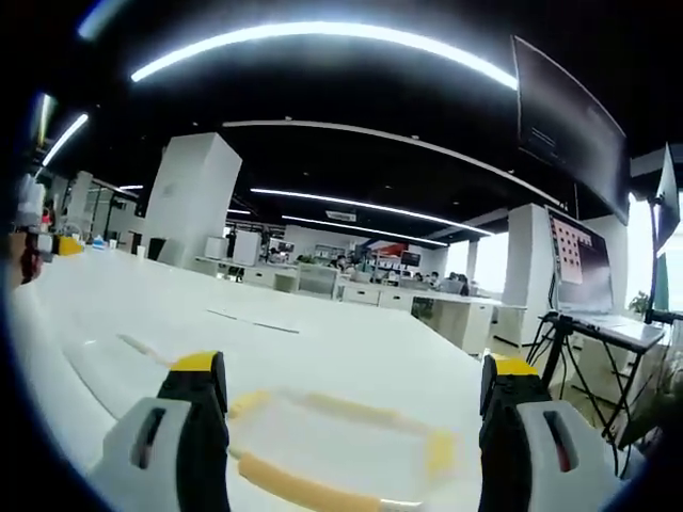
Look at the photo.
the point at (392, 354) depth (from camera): 1.6 feet.
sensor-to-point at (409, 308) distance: 8.3 feet.
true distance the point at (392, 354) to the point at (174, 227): 11.0 feet.
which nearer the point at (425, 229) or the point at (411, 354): The point at (411, 354).
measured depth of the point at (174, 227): 8.0 feet.
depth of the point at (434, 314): 11.4 feet.
